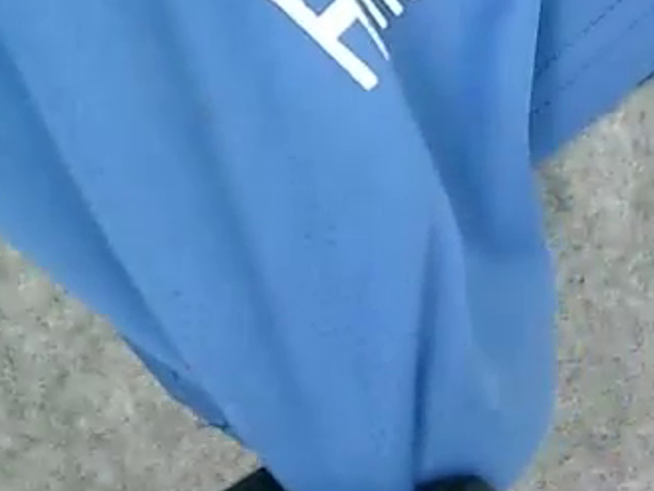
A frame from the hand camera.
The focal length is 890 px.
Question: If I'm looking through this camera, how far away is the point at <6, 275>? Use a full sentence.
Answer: Measured from the camera, the point at <6, 275> is 8.0 inches away.

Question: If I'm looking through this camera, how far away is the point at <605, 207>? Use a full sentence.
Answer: Measured from the camera, the point at <605, 207> is 9.3 inches away.

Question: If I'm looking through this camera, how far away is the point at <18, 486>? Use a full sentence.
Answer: Measured from the camera, the point at <18, 486> is 8.6 inches away.

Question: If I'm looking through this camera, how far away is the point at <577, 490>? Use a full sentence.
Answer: Measured from the camera, the point at <577, 490> is 10.3 inches away.

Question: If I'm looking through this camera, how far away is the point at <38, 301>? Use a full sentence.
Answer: Measured from the camera, the point at <38, 301> is 8.1 inches away.

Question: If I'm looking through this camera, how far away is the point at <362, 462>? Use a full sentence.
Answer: Measured from the camera, the point at <362, 462> is 4.9 inches away.

